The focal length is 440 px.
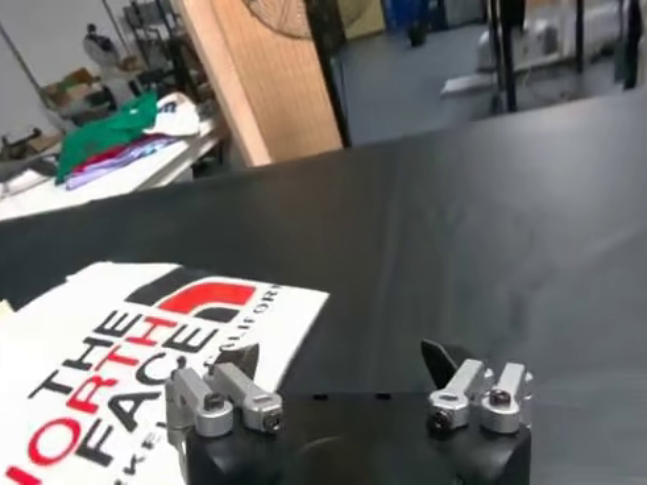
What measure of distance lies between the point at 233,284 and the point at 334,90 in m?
1.173

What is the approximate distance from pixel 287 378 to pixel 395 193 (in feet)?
0.822

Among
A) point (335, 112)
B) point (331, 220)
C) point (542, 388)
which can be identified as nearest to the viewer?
point (542, 388)

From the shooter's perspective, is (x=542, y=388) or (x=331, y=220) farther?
(x=331, y=220)

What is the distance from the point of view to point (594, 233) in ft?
1.030

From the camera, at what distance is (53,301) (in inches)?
18.57

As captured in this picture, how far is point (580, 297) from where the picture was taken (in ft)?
0.877

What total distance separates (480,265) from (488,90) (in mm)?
3477

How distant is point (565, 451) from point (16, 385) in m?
0.402

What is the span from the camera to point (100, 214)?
696 mm

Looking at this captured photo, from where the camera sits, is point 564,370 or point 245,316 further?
point 245,316

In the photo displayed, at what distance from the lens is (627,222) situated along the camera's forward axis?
0.315 meters

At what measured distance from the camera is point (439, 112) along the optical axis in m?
3.229

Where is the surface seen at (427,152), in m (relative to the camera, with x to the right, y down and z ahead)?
(0.126, -0.109, 0.528)

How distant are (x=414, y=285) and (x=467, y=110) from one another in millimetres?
3117

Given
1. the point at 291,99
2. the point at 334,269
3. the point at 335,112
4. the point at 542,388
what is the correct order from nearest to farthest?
the point at 542,388, the point at 334,269, the point at 335,112, the point at 291,99

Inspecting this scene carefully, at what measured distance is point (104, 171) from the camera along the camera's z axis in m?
0.946

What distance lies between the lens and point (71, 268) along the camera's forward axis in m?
0.542

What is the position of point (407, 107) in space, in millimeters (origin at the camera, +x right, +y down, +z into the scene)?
(686, -1096, 3539)

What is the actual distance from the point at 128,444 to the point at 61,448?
0.055 meters

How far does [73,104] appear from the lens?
2632 mm

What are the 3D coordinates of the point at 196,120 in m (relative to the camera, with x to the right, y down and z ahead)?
(-0.305, -0.293, 1.046)

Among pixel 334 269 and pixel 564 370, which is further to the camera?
pixel 334 269
